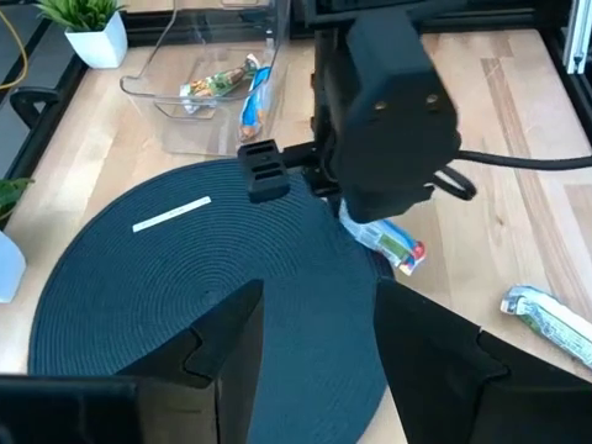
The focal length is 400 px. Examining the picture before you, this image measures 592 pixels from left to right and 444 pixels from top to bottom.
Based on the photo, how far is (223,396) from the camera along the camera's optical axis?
0.06m

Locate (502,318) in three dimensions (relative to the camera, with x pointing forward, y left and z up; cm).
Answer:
(38.6, -19.4, -9.1)

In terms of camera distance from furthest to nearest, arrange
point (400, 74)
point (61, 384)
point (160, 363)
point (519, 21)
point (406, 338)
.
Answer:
point (519, 21) > point (400, 74) > point (406, 338) > point (160, 363) > point (61, 384)

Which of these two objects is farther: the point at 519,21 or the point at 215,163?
the point at 519,21

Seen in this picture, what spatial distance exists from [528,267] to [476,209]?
8.0 centimetres

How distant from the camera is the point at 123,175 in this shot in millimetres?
515

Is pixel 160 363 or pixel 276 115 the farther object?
pixel 276 115

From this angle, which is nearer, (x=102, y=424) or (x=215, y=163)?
(x=102, y=424)

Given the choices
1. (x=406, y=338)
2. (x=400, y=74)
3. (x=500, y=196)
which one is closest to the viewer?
(x=406, y=338)

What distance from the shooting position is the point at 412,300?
9.0 centimetres

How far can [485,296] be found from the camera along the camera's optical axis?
399 millimetres

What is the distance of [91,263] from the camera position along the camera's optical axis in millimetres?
437

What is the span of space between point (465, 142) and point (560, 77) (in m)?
0.20

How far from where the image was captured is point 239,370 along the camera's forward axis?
7.3 cm

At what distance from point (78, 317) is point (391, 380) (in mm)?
401

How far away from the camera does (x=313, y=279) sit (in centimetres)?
41.5

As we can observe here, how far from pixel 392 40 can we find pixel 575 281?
341mm

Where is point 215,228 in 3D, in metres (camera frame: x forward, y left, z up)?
(0.458, 0.094, -0.008)

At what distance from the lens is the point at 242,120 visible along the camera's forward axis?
1.638 feet

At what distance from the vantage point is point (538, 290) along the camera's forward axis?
375mm

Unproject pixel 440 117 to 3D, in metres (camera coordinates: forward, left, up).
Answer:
(0.206, -0.073, 0.052)

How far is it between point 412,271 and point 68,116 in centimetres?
54.1
